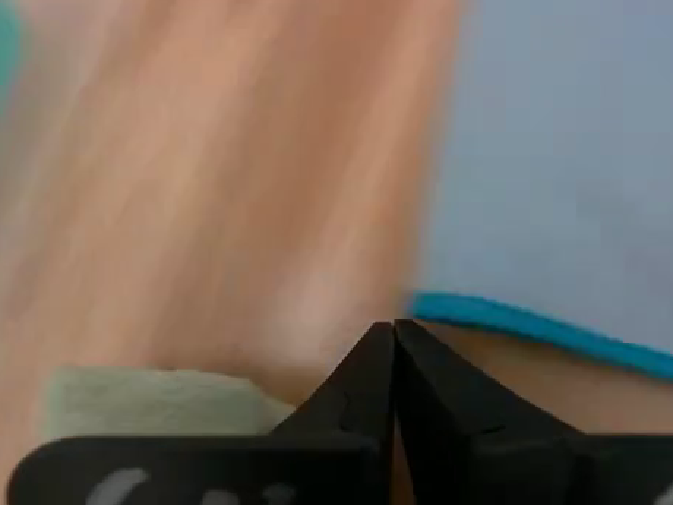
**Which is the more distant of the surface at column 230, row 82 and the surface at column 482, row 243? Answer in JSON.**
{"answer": "surface at column 230, row 82"}

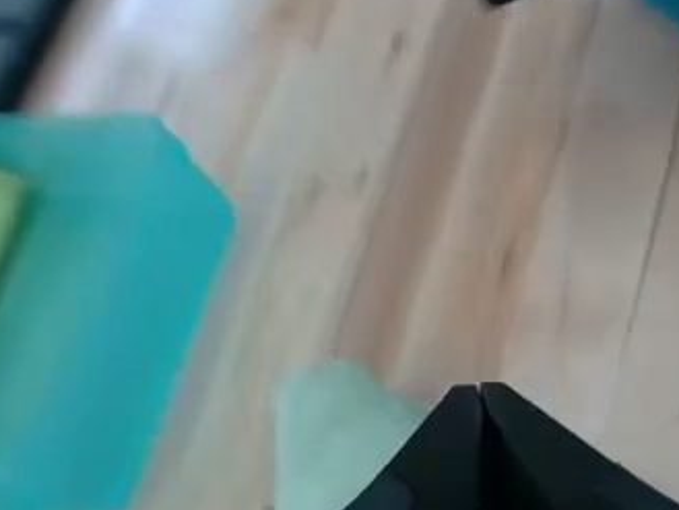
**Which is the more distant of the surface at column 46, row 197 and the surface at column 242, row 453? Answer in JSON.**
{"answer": "surface at column 46, row 197"}

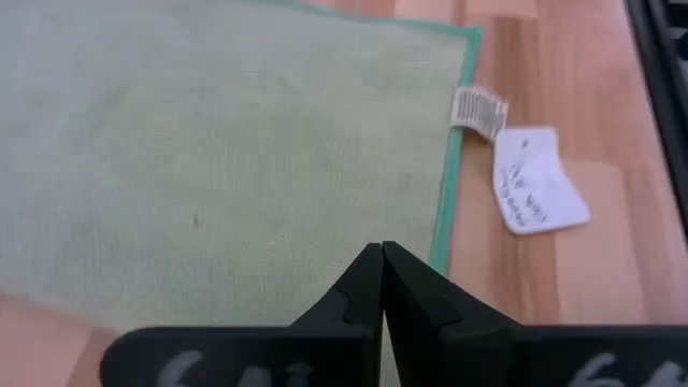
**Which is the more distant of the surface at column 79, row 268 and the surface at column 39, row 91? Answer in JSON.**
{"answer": "surface at column 39, row 91"}

